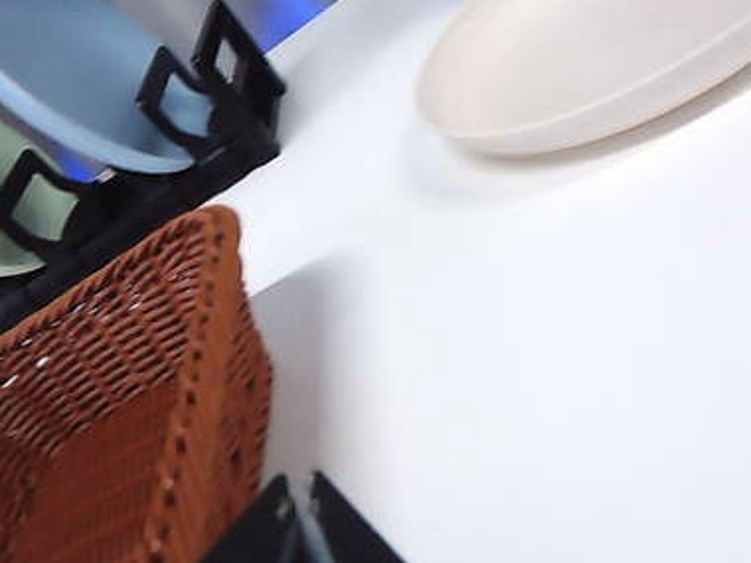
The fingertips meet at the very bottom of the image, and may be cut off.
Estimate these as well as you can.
- For the next grasp on the cream plate at (649, 2), shift left or shift right?
- Right.
- How far past the fingertips, in the pointing direction, is the cream plate at (649, 2) (mm)?
- 315 millimetres.
